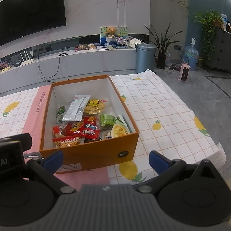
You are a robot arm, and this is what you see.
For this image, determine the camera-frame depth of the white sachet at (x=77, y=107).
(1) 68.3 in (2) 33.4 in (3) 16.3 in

3

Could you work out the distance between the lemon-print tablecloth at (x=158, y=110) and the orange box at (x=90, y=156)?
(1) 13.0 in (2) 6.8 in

1

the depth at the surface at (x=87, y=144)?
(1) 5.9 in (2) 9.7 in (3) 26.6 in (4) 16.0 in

2

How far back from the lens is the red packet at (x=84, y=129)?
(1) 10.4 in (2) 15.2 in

2

